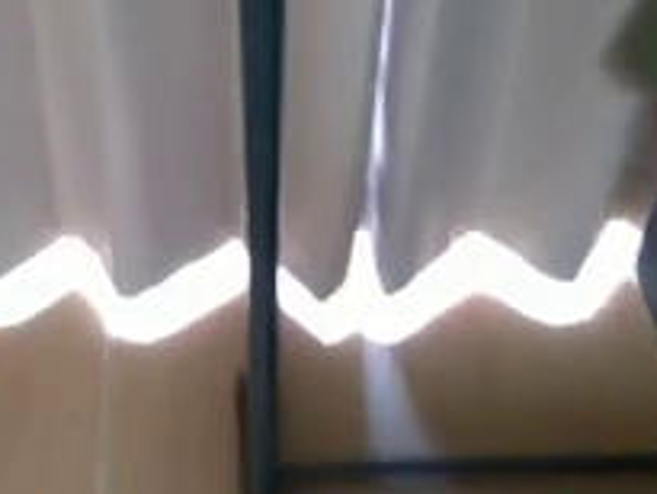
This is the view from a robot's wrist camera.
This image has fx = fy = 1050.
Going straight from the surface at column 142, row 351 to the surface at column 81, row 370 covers 6.9 cm.
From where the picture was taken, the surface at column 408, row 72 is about 84.4 cm away.
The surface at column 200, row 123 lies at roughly 89.5 cm from the camera.
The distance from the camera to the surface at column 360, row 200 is 95.7 cm.
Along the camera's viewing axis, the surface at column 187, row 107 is 87.8 cm out.
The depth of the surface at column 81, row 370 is 109.6 cm.
